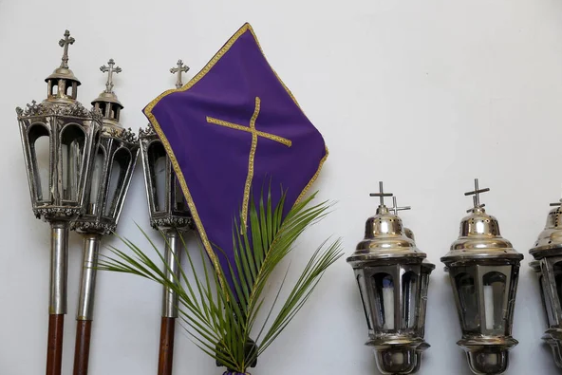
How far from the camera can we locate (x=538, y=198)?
260 cm

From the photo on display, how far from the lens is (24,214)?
103 inches

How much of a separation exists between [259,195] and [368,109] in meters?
0.63

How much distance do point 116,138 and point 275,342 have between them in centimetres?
88

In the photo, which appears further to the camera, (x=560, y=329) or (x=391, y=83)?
(x=391, y=83)

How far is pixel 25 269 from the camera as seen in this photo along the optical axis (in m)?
2.56

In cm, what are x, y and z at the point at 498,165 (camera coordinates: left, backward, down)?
(-79, -264, -8)

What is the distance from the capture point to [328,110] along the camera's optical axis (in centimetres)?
272

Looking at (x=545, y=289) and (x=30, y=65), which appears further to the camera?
(x=30, y=65)

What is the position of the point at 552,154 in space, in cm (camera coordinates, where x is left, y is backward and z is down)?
(-99, -264, -12)

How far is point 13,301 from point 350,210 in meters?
1.23

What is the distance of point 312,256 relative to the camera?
2508 millimetres

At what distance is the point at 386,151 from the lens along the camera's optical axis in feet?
8.77

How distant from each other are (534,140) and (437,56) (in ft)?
1.57

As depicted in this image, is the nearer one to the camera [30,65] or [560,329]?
[560,329]

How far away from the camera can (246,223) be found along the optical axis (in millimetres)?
2250

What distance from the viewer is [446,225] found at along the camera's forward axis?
258 centimetres

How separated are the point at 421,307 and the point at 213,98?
945mm

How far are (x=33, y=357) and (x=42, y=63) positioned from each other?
1.08 metres

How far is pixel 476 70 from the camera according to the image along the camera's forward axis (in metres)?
2.74

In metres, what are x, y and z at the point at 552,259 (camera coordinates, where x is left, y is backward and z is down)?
(-0.84, -2.24, 0.22)
